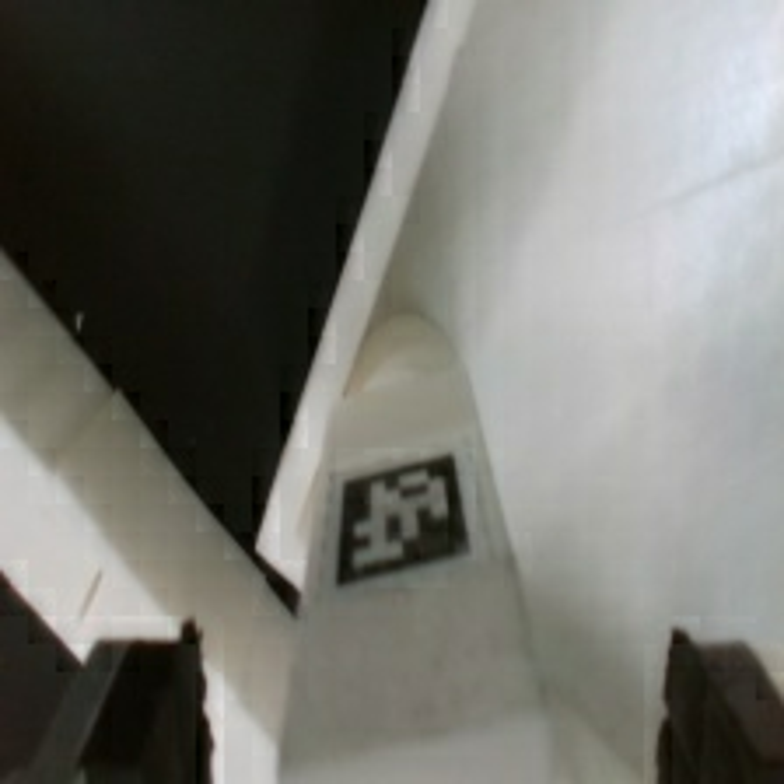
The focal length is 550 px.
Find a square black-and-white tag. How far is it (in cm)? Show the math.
Pixel: (397, 519)
Edge pixels: (341, 532), (464, 503)
Apparent span = √((464 − 341)² + (532 − 503)²) = 126 px
Physical span ≈ 1.9 cm
Distance = focal length × physical span / apparent span = 550 × 1.9 / 126 = 8.3 cm
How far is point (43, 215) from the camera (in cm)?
13.6
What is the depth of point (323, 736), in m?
0.06
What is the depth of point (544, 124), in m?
0.13
